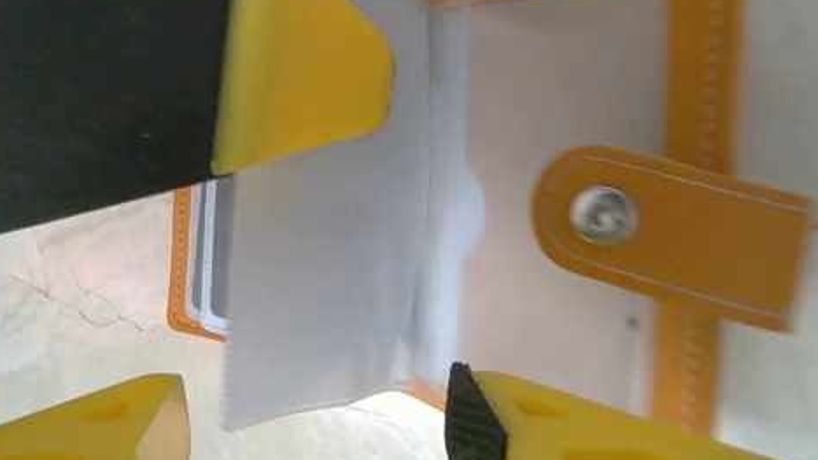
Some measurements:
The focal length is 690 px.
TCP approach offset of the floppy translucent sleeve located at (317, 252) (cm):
5.6
